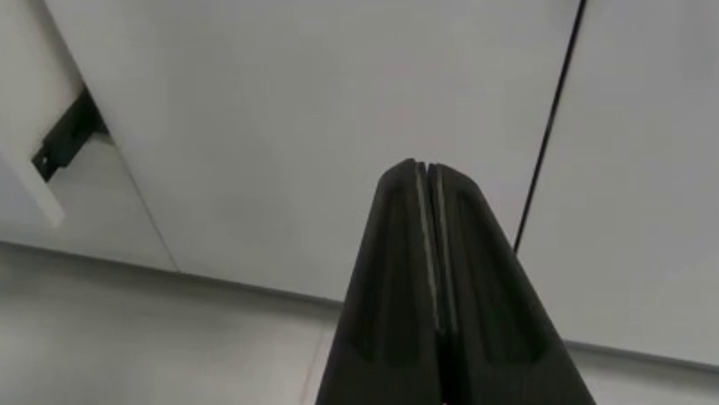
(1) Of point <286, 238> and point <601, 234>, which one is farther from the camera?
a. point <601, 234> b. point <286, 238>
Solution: b
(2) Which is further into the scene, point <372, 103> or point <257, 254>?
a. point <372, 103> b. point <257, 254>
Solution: b
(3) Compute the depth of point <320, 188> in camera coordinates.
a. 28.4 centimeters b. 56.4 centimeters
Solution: b
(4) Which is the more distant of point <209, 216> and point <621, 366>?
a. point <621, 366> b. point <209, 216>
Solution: a
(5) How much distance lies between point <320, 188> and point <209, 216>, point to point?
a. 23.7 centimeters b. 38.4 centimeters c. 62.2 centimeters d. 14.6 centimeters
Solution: d
